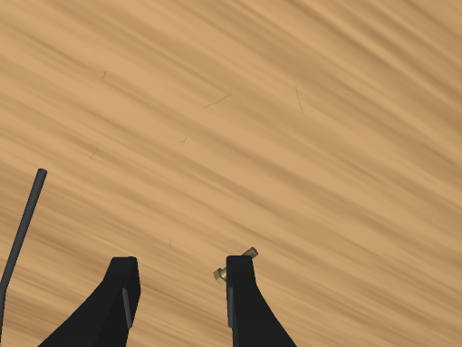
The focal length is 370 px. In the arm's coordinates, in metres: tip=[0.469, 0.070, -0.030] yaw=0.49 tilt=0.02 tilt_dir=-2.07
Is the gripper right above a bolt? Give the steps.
Bolt: at (222, 272)
Going straight down, the gripper lands at: (194, 185)
Gap right in the image: about 0.012 m
Gap up in the image: about -0.045 m
Image right, in the arm's axes = (cos(yaw), sin(yaw)) = (cos(0.49), sin(0.49)) = (0.882, 0.471)
Image up, in the arm's axes = (-sin(yaw), cos(yaw)) = (-0.471, 0.882)
Move = gap right * image right + gap up * image up = 0.012 * (0.882, 0.471) + (-0.045) * (-0.471, 0.882) = (0.032, -0.034) m
Goal = tip + move = (0.469, 0.070) + (0.032, -0.034) = (0.501, 0.036) m
Distance to move = sqrt(0.032^2 + (-0.034)^2) = 0.047 m
Lined up (within 0.02 m)? 0.047 >= 0.02, so no
